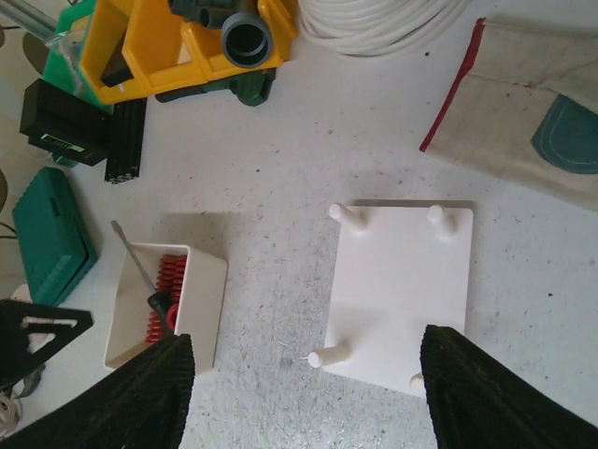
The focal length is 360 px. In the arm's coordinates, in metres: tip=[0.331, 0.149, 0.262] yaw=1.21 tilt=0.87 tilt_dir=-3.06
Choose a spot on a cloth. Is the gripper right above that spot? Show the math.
Cloth: pixel (522, 121)
Spot straight below the gripper: (438, 336)
Error right in the picture ≈ 0.089 m
Error up in the picture ≈ 0.175 m
Picture right, in the arm's axes = (cos(yaw), sin(yaw)) = (cos(1.21), sin(1.21)) = (0.353, 0.936)
Picture up, in the arm's axes = (-sin(yaw), cos(yaw)) = (-0.936, 0.353)
Move = error right × picture right + error up × picture up = 0.089 × (0.353, 0.936) + 0.175 × (-0.936, 0.353) = (-0.132, 0.145) m
New position = tip + move = (0.331, 0.149) + (-0.132, 0.145) = (0.199, 0.294) m
Distance to move = √((-0.132)² + 0.145²) = 0.196 m
Lined up (within 0.02 m)? 0.196 ≥ 0.02, so no
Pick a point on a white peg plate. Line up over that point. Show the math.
White peg plate: pixel (397, 281)
Spot straight below the gripper: (438, 336)
Error right in the picture ≈ -0.027 m
Error up in the picture ≈ 0.047 m
Picture right, in the arm's axes = (cos(yaw), sin(yaw)) = (cos(1.21), sin(1.21)) = (0.353, 0.936)
Picture up, in the arm's axes = (-sin(yaw), cos(yaw)) = (-0.936, 0.353)
Move = error right × picture right + error up × picture up = -0.027 × (0.353, 0.936) + 0.047 × (-0.936, 0.353) = (-0.054, -0.009) m
New position = tip + move = (0.331, 0.149) + (-0.054, -0.009) = (0.277, 0.140) m
Distance to move = √((-0.054)² + (-0.009)²) = 0.055 m
Lined up before moving (within 0.02 m)? 0.055 ≥ 0.02, so no
